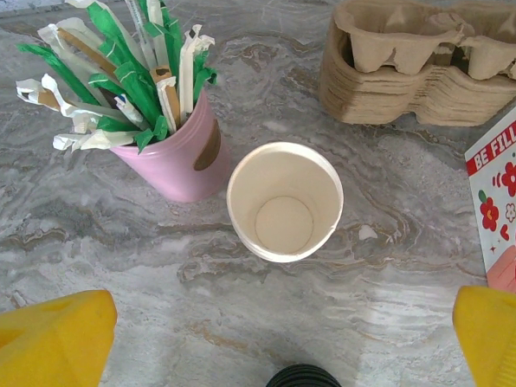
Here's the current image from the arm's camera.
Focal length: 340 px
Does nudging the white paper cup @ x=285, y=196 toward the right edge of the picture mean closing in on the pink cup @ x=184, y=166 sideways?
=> no
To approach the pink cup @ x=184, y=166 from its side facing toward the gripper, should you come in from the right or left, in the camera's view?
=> right
